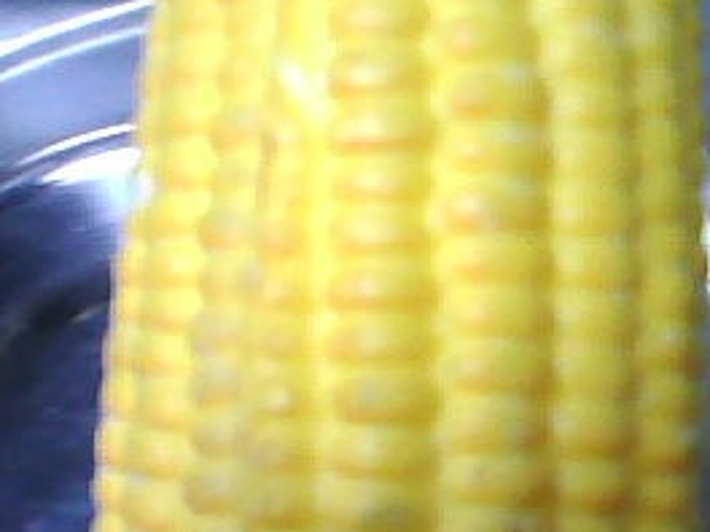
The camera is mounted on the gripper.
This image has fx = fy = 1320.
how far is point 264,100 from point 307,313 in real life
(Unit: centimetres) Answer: roughly 1.6 cm
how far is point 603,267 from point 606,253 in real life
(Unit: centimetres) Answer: roughly 0.1 cm
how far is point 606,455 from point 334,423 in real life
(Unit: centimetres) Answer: roughly 1.9 cm
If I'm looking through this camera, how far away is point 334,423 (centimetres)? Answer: Somewhere near 8.8 cm.
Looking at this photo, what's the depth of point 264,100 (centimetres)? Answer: Somewhere near 9.4 cm.
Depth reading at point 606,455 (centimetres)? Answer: 9.2 cm or so.
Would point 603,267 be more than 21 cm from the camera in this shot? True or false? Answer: false
